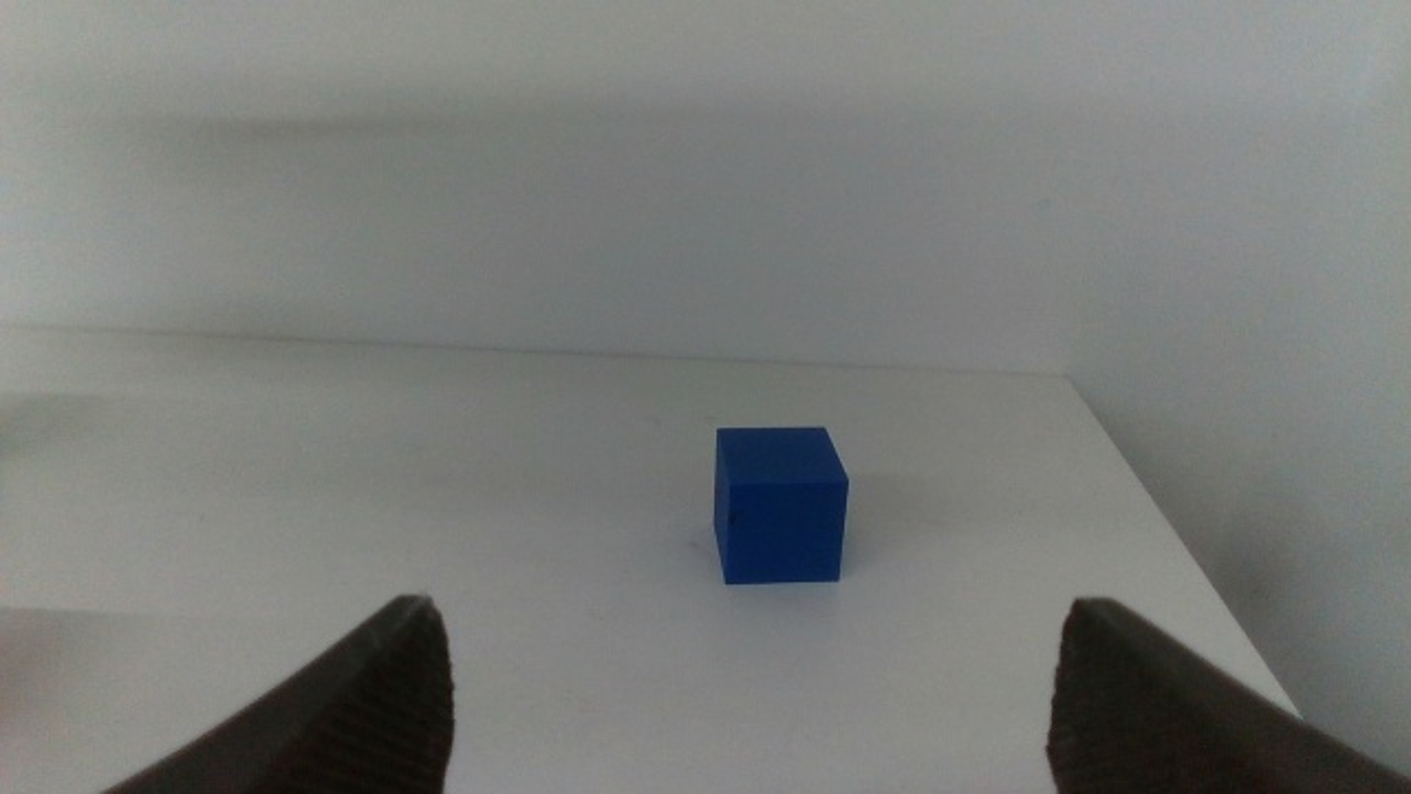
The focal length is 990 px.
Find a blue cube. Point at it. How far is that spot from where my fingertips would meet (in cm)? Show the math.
Where the fingertips would meet: at (752, 671), depth: about 11.9 cm
Blue cube: at (781, 477), depth: about 41.2 cm
Forward = object depth - fingertip depth = 41.2 - 11.9 = 29.3 cm
Right of the fingertips: about 3.0 cm
Down from the fingertips: about -0.1 cm
Distance = sqrt(forward^2 + right^2 + down^2) = sqrt(29.3^2 + 3.0^2 + (-0.1)^2) = 29.5 cm
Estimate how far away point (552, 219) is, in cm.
63.6
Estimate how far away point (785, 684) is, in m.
0.371
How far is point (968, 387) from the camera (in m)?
0.638
